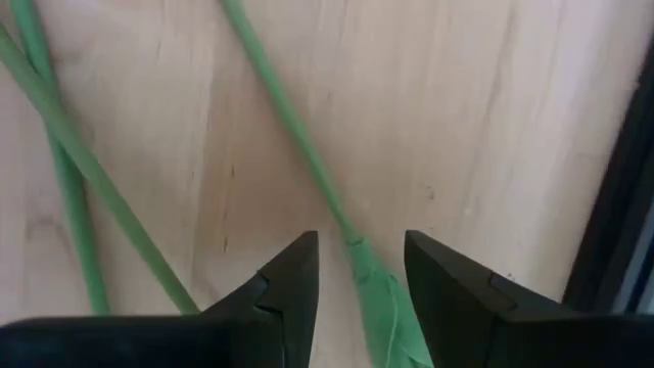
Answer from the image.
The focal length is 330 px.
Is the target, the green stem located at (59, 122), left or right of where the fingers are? left
